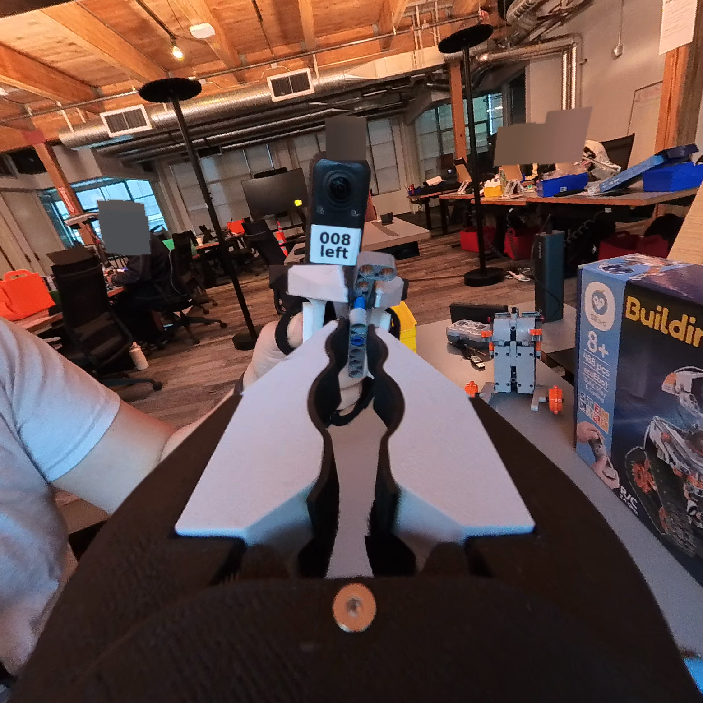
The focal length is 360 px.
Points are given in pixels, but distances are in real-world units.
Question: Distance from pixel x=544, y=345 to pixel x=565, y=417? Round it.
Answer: ~9 in.

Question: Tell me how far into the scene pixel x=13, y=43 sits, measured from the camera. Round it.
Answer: ~172 in.

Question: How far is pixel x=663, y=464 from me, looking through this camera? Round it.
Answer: ~11 in.

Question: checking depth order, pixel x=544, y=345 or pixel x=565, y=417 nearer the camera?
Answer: Pixel x=565, y=417.

